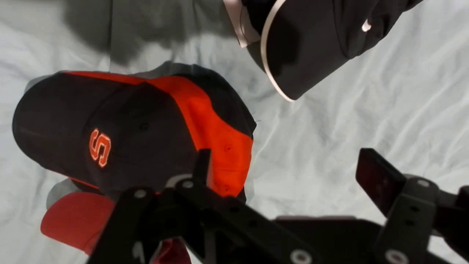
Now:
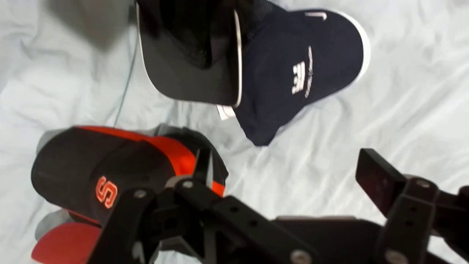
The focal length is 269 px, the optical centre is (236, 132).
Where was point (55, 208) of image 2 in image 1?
[59, 176]
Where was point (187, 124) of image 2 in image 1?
[198, 61]
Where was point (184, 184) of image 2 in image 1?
on the gripper
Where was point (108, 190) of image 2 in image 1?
[101, 145]
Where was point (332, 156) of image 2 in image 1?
[390, 96]
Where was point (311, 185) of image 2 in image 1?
[363, 137]
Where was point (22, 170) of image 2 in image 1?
hidden
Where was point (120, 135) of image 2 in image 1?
[115, 80]
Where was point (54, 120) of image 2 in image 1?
[35, 65]
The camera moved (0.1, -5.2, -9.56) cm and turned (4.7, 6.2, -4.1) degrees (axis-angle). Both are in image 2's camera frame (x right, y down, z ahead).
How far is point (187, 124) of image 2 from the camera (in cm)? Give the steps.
In image 1: (198, 61)
Lens distortion: small
With the camera's turn undone = (198, 61) rotated by (-4.7, -6.2, 4.1) degrees = (173, 79)
Shift in y = 79 - 124 = -45 px
Pixels from centre = 79 - 132 = -53 px
Depth = (focal length * move down - pixels from centre * move ahead) / shift = (269 * (-5.2) - (-53) * (-9.56)) / (-45) = (-1398.8 - 506.68) / (-45) = -1905.48 / (-45) = 42.3 cm
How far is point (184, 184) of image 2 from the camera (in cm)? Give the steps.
In image 1: it moves with the camera, so can't triangulate
Depth by eye ~ 11.4 cm
